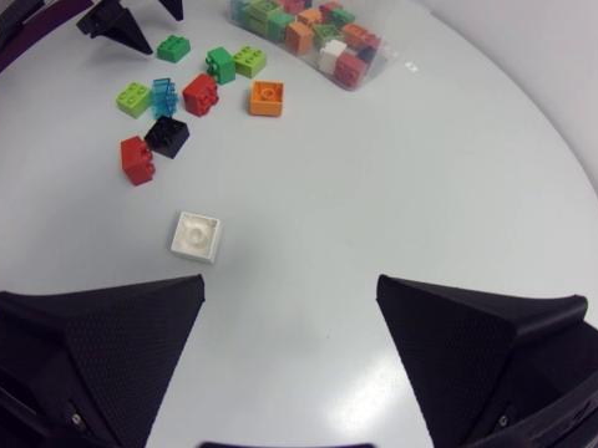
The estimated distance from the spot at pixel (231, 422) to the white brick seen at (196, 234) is 15.7 cm.
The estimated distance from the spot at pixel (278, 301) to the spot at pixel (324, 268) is 4.7 cm.
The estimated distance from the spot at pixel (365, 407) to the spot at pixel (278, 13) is 41.5 cm.
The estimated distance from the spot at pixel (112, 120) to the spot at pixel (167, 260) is 18.1 cm.
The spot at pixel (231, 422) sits 17.8 cm from the camera.
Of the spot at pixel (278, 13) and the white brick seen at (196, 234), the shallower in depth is the white brick seen at (196, 234).
